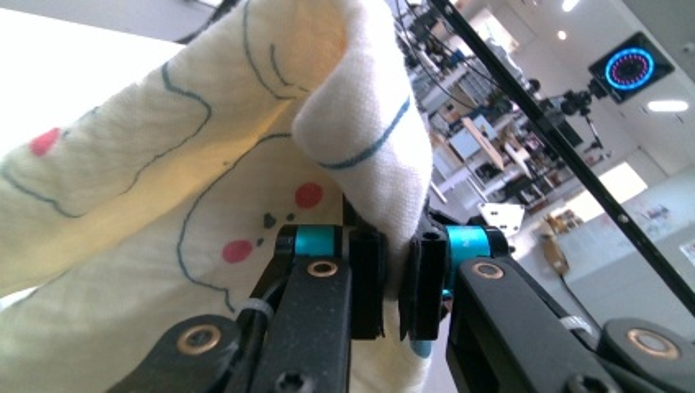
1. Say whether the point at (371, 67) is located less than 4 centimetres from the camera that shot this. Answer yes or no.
No
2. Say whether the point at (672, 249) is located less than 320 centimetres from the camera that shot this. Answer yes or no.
No
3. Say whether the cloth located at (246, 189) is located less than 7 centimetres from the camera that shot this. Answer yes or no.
No
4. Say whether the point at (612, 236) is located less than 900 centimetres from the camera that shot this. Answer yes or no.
Yes
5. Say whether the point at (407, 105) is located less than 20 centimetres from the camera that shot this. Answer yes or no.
Yes
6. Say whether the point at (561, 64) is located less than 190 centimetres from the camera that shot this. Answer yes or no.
No
